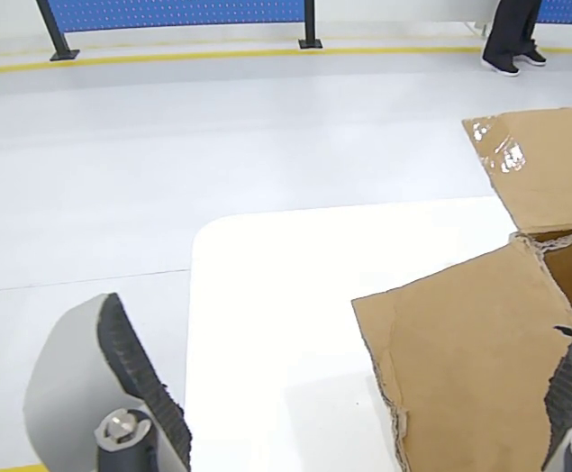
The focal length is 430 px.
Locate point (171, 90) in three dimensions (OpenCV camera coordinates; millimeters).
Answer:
(-588, -750, 2495)

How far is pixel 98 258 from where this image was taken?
5.115ft

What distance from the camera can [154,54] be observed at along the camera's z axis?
2.865 m

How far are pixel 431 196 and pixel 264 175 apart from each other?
69.1 cm

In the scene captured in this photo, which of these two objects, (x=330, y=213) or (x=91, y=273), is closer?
(x=330, y=213)

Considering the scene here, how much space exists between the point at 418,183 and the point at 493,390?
1.673 meters

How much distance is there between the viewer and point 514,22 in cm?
236.5

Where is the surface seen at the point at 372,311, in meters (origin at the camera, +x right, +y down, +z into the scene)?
(0.055, 0.047, 0.269)

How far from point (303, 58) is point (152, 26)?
36.33 inches

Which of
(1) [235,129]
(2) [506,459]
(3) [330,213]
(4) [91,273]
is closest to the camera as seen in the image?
(2) [506,459]

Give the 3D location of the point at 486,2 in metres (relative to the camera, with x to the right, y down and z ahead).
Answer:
(1.298, -1.528, 2.837)

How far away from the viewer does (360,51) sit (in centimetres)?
284.9

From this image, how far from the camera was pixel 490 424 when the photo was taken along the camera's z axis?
0.195 metres

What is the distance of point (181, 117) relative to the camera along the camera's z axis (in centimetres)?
227.6

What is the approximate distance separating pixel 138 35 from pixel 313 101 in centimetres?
127.0

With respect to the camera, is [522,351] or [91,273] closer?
[522,351]

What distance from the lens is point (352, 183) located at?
1.809 m

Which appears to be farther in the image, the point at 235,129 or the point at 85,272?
the point at 235,129

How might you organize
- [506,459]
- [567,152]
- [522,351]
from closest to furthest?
1. [506,459]
2. [522,351]
3. [567,152]

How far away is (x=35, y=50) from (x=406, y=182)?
96.08 inches

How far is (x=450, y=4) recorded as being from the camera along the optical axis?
2.851 m

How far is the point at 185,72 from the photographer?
8.721 feet

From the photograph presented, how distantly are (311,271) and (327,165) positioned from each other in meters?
1.487
